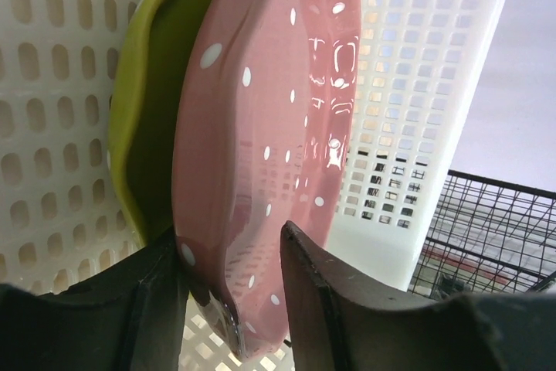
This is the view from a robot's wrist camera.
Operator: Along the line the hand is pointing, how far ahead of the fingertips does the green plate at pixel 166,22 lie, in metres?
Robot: Looks like 0.024 m.
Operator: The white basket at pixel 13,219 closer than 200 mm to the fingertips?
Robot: yep
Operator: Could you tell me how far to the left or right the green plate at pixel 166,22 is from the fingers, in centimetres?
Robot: It comes to 2.1 cm to the left.
